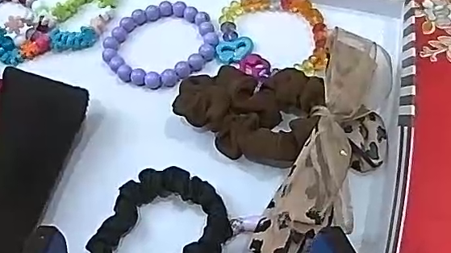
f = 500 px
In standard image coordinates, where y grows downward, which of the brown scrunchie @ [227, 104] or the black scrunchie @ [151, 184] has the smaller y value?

the brown scrunchie

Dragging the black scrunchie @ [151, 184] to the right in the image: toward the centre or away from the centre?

toward the centre

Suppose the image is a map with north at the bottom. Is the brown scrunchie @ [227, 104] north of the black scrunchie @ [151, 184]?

no

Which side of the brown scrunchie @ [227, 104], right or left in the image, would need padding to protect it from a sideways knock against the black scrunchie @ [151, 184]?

left

